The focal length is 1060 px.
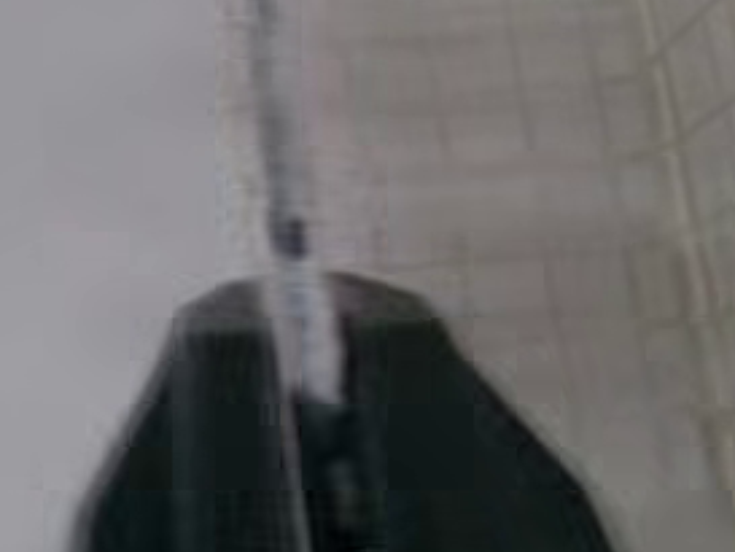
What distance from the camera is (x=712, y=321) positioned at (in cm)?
18.8

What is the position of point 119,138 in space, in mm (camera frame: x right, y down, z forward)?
(-43, -24, 178)

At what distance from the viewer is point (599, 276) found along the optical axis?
0.186 m

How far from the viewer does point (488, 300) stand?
0.184 metres

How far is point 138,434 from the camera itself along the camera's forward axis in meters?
0.070

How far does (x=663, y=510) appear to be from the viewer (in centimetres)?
18.0

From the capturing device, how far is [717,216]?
191 mm

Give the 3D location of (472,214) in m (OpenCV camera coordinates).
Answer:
(0.017, -0.011, 0.186)

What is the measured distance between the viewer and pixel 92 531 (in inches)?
2.67

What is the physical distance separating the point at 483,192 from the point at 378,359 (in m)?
0.115

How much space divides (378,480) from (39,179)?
12.5 cm

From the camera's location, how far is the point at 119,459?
6.9cm

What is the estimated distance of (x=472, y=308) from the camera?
0.183m

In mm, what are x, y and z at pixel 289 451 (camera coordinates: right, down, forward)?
(-5, 11, 68)

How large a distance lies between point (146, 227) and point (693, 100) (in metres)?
0.099

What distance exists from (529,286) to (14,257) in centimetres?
8.8
